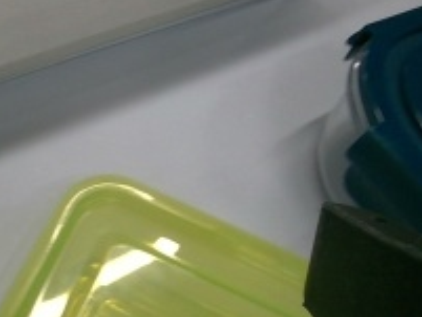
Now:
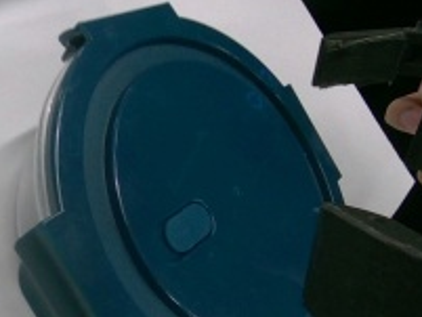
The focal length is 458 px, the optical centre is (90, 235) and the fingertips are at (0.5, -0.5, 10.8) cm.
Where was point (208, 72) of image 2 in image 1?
out of view
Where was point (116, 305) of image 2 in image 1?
out of view
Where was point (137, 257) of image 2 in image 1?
out of view
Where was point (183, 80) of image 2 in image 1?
out of view
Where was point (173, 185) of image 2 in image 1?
out of view
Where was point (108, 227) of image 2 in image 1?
[414, 135]
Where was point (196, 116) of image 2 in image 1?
out of view
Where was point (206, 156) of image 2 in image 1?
out of view
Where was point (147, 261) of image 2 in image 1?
out of view
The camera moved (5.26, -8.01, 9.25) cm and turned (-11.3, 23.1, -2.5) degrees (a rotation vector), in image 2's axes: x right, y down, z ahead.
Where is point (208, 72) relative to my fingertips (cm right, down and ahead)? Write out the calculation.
Match in image 1: out of view, so can't triangulate
Depth by eye ~ 17.9 cm
Right of the camera = (x - centre x) * depth / focal length = (208 - 90) * 17.9 / 458 = 4.6 cm
Down from the camera = (y - centre y) * depth / focal length = (72 - 235) * 17.9 / 458 = -6.4 cm
Offset = (right, down, depth) - fingertips = (4.6, -6.4, 17.9) - (0.5, -0.5, 10.8) = (4.1, -5.9, 7.1) cm
Is that point where the fingertips would close? no
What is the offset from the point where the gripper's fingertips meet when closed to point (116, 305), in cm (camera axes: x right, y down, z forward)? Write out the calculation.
Match in image 1: out of view, so can't triangulate
Depth by eye ~ 12.8 cm
Right of the camera = (x - centre x) * depth / focal length = (116 - 90) * 12.8 / 458 = 0.7 cm
Down from the camera = (y - centre y) * depth / focal length = (305 - 235) * 12.8 / 458 = 2.0 cm
Offset = (right, down, depth) - fingertips = (0.7, 2.0, 12.8) - (0.5, -0.5, 10.8) = (0.2, 2.5, 2.0) cm
Is that point where the fingertips would close? no
